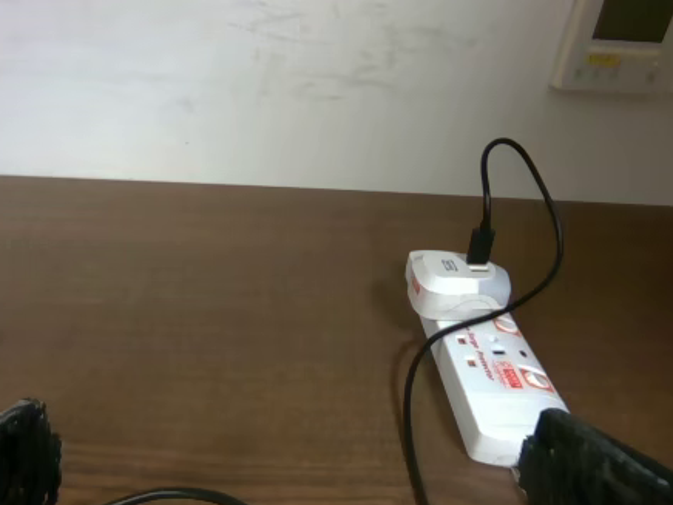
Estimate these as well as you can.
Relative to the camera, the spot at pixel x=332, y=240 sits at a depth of 0.514 metres.
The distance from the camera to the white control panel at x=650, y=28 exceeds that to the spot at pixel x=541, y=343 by 0.147 metres.
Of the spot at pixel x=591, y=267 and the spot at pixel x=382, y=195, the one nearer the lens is the spot at pixel x=591, y=267.
